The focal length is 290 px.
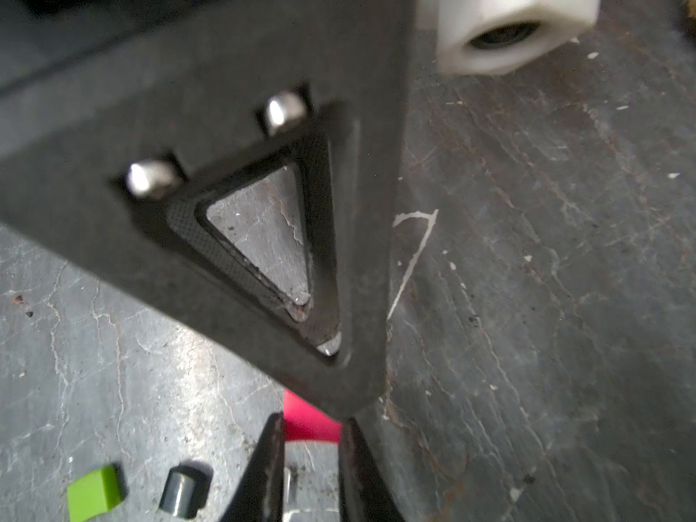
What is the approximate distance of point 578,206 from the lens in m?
0.155

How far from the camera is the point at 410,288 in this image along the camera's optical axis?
146 mm

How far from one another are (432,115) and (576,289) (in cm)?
10.7

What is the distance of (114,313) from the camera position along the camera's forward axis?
145 millimetres

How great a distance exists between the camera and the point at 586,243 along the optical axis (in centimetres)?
15.1

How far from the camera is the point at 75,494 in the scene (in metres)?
0.118

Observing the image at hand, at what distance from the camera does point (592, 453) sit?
12.9 cm

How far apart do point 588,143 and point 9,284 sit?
32.6 centimetres

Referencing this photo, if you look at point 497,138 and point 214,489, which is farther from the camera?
point 497,138

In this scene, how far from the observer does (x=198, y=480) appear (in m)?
0.124

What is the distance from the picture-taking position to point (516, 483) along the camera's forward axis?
12.6 centimetres

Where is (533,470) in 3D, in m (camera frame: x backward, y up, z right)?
(-0.128, -0.079, 0.074)

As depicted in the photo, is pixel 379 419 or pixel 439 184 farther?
pixel 439 184

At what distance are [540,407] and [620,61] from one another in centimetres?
17.4

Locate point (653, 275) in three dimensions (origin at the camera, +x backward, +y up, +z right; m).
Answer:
(-0.146, -0.006, 0.134)

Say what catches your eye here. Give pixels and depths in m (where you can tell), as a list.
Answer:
- green cap (93, 495): 0.118 m
- pink usb drive (310, 422)
- black cap (184, 490): 0.121 m

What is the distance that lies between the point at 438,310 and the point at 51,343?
0.668ft

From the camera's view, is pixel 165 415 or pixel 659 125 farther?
pixel 659 125
